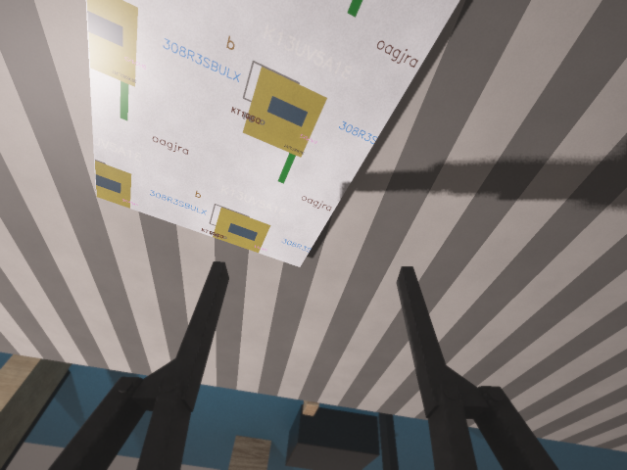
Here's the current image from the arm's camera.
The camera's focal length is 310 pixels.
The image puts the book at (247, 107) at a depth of 164 mm.
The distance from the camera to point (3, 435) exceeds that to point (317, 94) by 966 mm.
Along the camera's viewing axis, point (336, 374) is 374 mm out.
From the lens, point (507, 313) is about 276 mm away.
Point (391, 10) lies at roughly 133 mm from the camera.
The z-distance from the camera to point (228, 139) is 177 mm.
